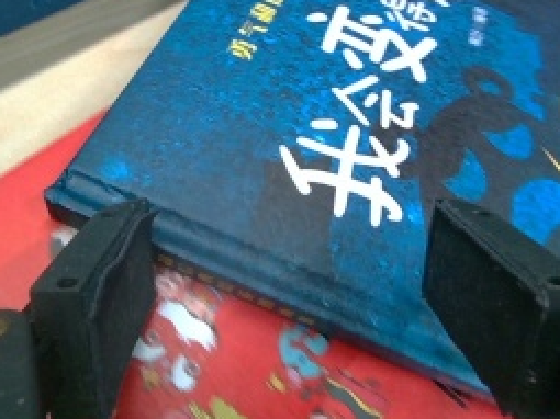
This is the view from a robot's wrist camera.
* **point (438,95)/point (429,202) closer to camera:** point (429,202)
* **distance from camera to the red book at (240,389):** 0.098 m
* **distance point (106,284) to the red book at (240,389):** 0.045 m
* **Euclidean point (308,343)–point (429,202):** 0.041 m
